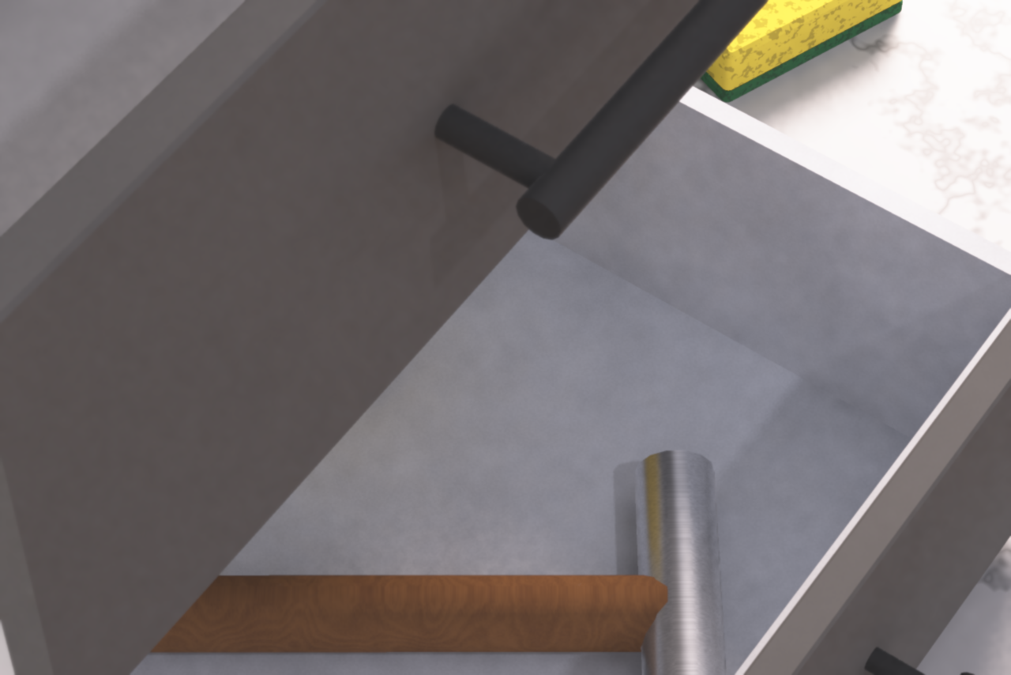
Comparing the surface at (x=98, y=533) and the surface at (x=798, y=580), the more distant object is the surface at (x=798, y=580).
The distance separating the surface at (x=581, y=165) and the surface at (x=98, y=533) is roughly 12.1 cm.
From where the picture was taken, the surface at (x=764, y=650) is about 78.6 cm away.
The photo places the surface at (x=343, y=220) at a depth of 56.8 cm.
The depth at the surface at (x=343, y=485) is 97.7 cm.
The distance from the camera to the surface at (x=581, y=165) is 57.3 cm.
